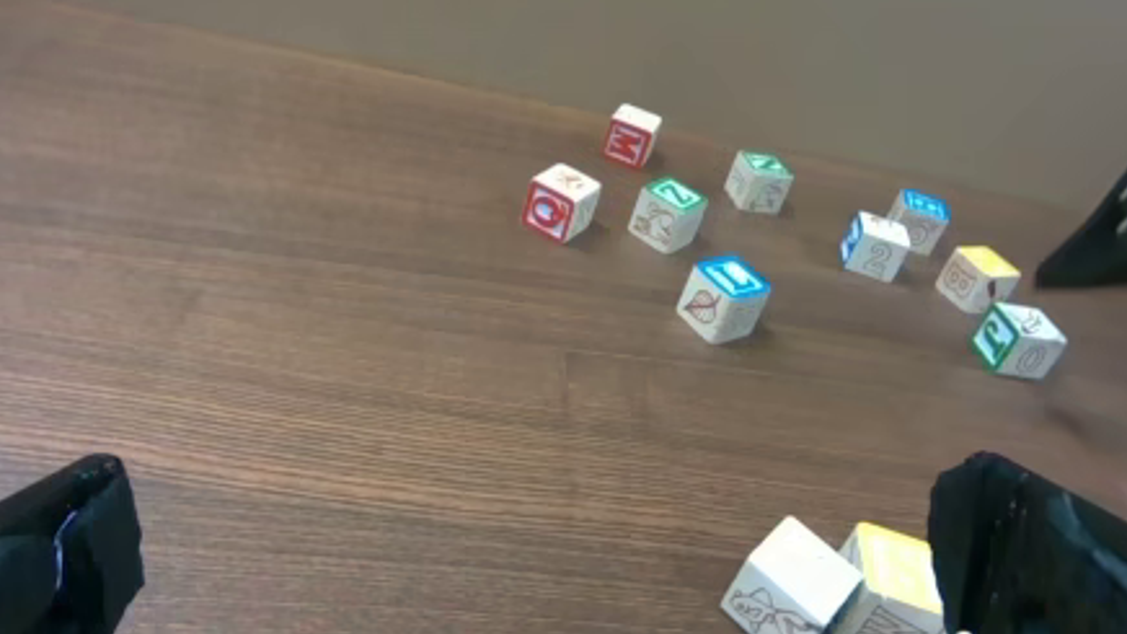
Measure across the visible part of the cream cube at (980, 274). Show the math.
Actual span ≈ 3.9 cm
Edges: (957, 306), (996, 254)
Span in pixels = √((996 − 957)² + (306 − 254)²) = 65 px
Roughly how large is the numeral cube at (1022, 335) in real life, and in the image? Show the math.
Actual span ≈ 4.1 cm
Edges: (999, 373), (1038, 312)
Span in pixels = √((1038 − 999)² + (373 − 312)²) = 72 px
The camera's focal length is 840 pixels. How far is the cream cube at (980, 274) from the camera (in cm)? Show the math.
Distance from the camera = focal length × actual span ÷ span in pixels = 840 × 3.9 ÷ 65 = 50.4 cm
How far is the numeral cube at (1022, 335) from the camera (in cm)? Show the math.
Distance from the camera = focal length × actual span ÷ span in pixels = 840 × 4.1 ÷ 72 = 47.8 cm
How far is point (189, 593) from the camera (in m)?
0.249
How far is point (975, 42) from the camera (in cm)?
63.1
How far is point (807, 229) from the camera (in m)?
0.560
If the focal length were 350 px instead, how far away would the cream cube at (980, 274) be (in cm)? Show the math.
Distance from the camera = focal length × actual span ÷ span in pixels = 350 × 3.9 ÷ 65 = 21.0 cm
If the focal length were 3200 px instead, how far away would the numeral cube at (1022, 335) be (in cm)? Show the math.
Distance from the camera = focal length × actual span ÷ span in pixels = 3200 × 4.1 ÷ 72 = 182.2 cm
